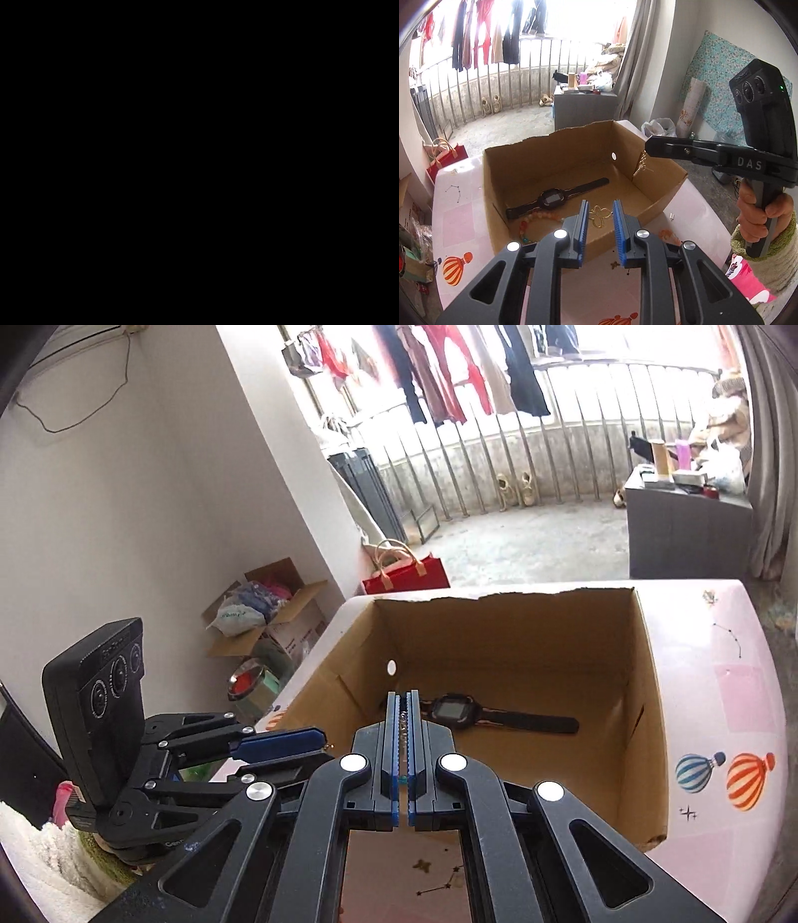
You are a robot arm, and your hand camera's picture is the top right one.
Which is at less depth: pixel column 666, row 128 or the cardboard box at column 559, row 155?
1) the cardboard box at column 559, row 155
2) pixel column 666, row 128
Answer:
1) the cardboard box at column 559, row 155
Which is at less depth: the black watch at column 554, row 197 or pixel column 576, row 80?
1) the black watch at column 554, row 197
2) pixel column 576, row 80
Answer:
1) the black watch at column 554, row 197
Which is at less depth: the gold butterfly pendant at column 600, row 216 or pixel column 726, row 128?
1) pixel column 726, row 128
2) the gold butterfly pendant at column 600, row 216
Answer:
2) the gold butterfly pendant at column 600, row 216
